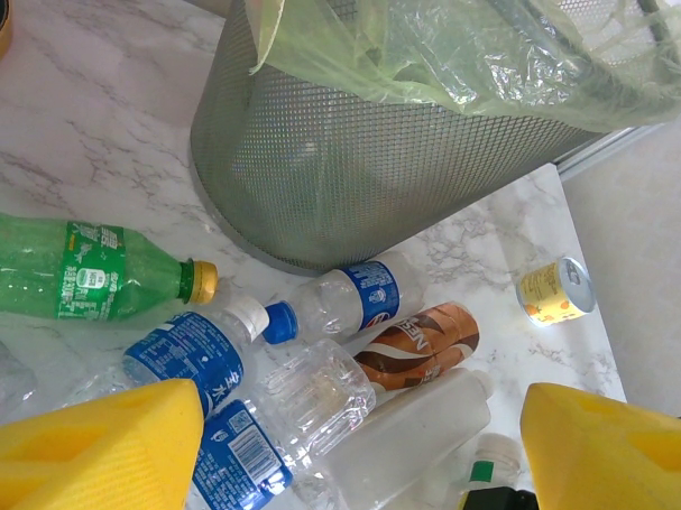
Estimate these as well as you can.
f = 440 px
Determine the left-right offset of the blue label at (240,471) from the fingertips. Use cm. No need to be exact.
7 cm left
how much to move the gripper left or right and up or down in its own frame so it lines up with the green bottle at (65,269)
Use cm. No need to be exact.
17 cm left, 5 cm down
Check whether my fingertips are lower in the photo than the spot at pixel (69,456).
no
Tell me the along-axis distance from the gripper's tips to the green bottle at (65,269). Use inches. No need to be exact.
~5 in
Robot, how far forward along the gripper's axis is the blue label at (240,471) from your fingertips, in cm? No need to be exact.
~9 cm
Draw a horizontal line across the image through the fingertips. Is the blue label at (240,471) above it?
no
